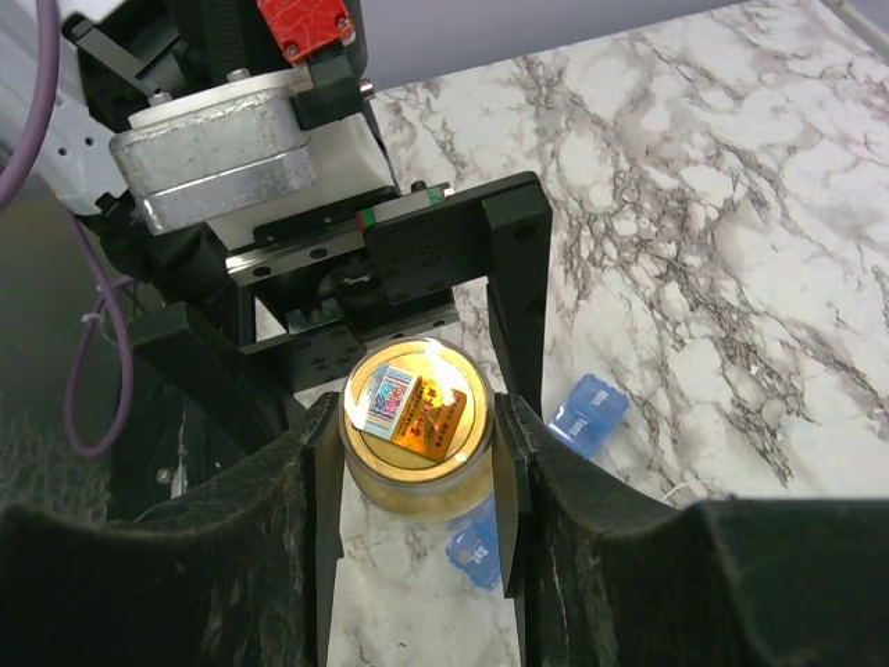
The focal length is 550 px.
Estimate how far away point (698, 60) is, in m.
0.618
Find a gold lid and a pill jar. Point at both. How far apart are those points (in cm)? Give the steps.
Gold lid: at (427, 357), depth ≈ 14.2 cm
Pill jar: at (414, 399), depth ≈ 13.7 cm
Difference across the image ≈ 1.1 cm
Depth difference = 14.2 - 13.7 = 0.5 cm
Distance = √(difference across the image² + depth difference²) = √(1.1² + 0.5²) = 1.2 cm
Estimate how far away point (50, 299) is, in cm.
55.3
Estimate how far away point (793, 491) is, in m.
0.378
